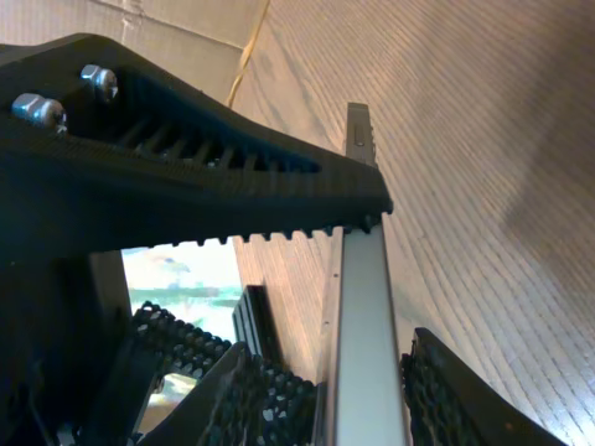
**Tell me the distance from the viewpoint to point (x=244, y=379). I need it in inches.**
It's about 3.8 in away.

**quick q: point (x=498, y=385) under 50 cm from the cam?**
yes

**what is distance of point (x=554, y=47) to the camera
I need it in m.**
About 0.189 m from the camera.

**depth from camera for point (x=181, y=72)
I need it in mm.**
Depth: 648 mm.

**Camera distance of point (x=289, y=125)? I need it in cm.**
46.7 cm, roughly.

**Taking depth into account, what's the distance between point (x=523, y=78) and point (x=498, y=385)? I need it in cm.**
I get 15.8 cm.

